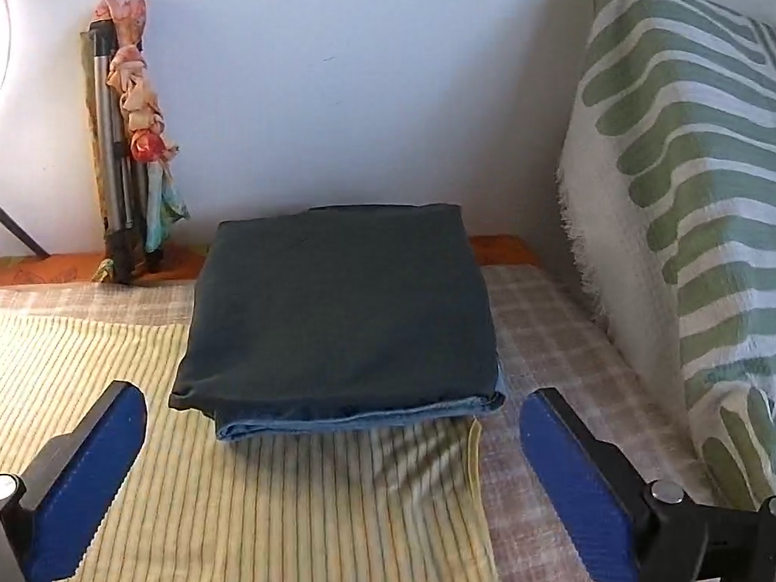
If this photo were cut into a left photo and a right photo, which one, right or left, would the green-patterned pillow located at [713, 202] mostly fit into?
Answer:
Right.
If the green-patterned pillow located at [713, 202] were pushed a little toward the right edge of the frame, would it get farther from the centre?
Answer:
Yes.
